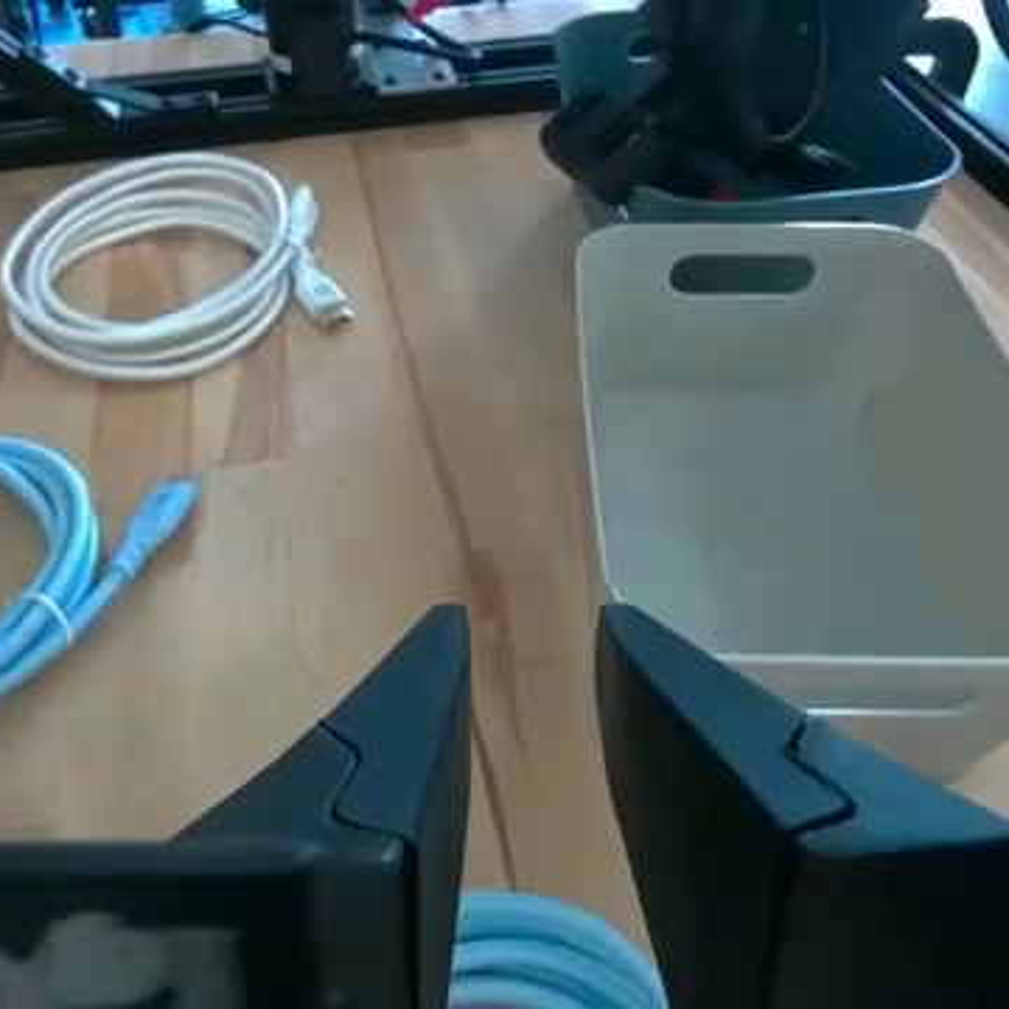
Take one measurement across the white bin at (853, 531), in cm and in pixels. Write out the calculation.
Actual span ≈ 21.2 cm
Opposite edges: (660, 224), (975, 758)
Span in pixels = √((975 − 660)² + (758 − 224)²) = 620 px
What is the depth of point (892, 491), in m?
0.362
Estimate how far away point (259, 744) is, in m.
0.296
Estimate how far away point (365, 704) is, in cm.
7.9
